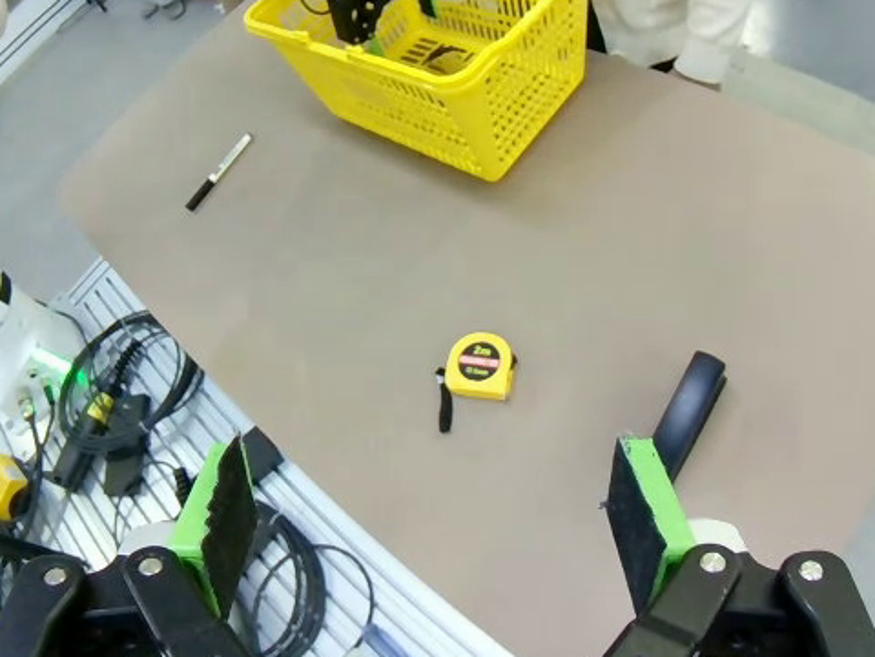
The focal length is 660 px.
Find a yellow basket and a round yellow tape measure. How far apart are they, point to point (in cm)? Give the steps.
Yellow basket: pixel (465, 84), depth ≈ 55.0 cm
Round yellow tape measure: pixel (482, 360), depth ≈ 58.4 cm
Difference across the image ≈ 23.9 cm
Depth difference = 58.4 - 55.0 = 3.4 cm
Straight-line distance = √(difference across the image² + depth difference²) = √(23.9² + 3.4²) = 24.1 cm
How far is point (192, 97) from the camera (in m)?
1.03
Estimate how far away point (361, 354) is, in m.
0.65
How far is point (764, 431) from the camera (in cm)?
48.8
